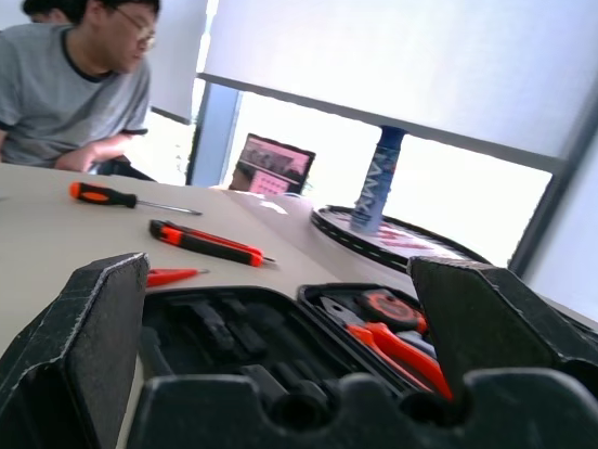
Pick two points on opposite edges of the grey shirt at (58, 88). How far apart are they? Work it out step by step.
Real size ≈ 34.3 cm
Edge pixels: (56, 158), (61, 26)
Size in pixels = √((61 - 56)² + (158 - 26)²) = 132 px
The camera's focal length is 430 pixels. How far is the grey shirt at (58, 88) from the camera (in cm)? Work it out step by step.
Distance = focal length · real size / size in pixels = 430 · 34.3 / 132 = 111.7 cm
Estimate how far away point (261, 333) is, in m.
0.31
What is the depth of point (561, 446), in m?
0.04
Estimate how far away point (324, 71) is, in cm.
112.4
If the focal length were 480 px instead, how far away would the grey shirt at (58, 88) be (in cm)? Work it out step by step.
Distance = focal length · real size / size in pixels = 480 · 34.3 / 132 = 124.7 cm
